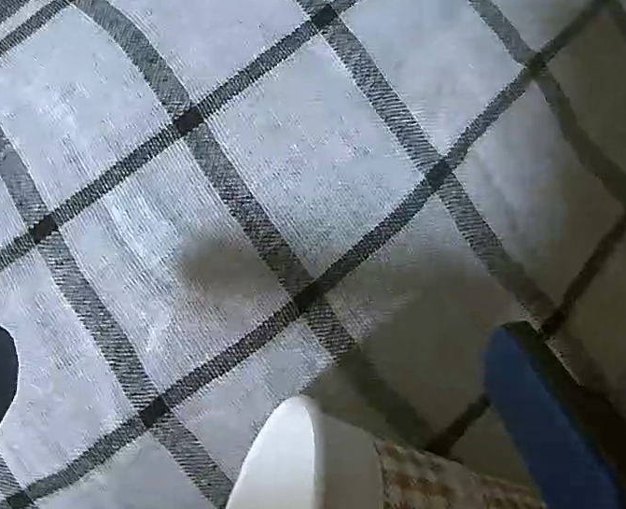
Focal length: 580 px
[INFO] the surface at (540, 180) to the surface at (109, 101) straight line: 13.6cm
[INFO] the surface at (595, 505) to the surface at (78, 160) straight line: 15.3cm
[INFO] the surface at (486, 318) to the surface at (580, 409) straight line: 8.3cm
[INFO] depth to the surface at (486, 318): 16.7cm
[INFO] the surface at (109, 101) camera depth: 15.8cm
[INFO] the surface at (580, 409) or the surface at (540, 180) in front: the surface at (580, 409)
